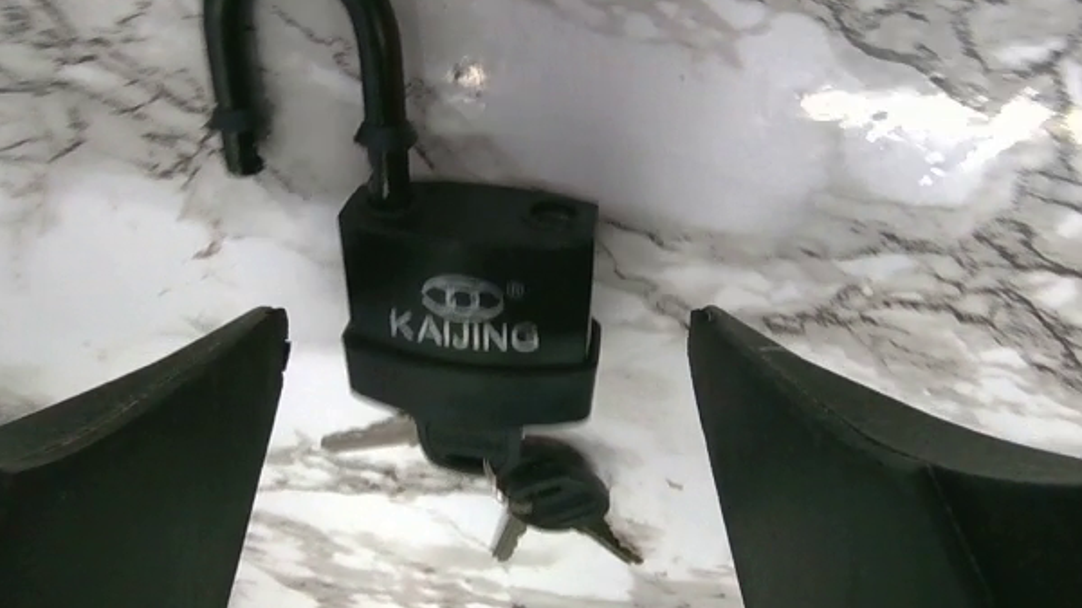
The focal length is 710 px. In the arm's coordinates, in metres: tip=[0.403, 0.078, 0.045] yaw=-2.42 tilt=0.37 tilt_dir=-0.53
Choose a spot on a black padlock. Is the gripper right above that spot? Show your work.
Black padlock: at (473, 334)
Where the gripper would land: (486, 319)
Error right in the image ~ -0.002 m
Error up in the image ~ -0.001 m
Image right, in the arm's axes = (cos(yaw), sin(yaw)) = (cos(-2.42), sin(-2.42)) = (-0.751, -0.661)
Image up, in the arm's axes = (-sin(yaw), cos(yaw)) = (0.661, -0.751)
Move = error right * image right + error up * image up = -0.002 * (-0.751, -0.661) + (-0.001) * (0.661, -0.751) = (0.001, 0.002) m
Target = tip + move = (0.403, 0.078) + (0.001, 0.002) = (0.404, 0.080) m
Distance to move = sqrt(0.001**2 + 0.002**2) = 0.002 m
Lined up (within 0.02 m)? 0.002 < 0.02, so yes
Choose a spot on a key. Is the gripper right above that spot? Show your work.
Key: at (394, 430)
Where the gripper would land: (486, 319)
Error right in the image ~ -0.034 m
Error up in the image ~ -0.062 m
Image right, in the arm's axes = (cos(yaw), sin(yaw)) = (cos(-2.42), sin(-2.42)) = (-0.751, -0.661)
Image up, in the arm's axes = (-sin(yaw), cos(yaw)) = (0.661, -0.751)
Move = error right * image right + error up * image up = -0.034 * (-0.751, -0.661) + (-0.062) * (0.661, -0.751) = (-0.015, 0.069) m
Target = tip + move = (0.403, 0.078) + (-0.015, 0.069) = (0.388, 0.147) m
Distance to move = sqrt((-0.015)**2 + 0.069**2) = 0.071 m
Lined up (within 0.02 m)? 0.071 >= 0.02, so no
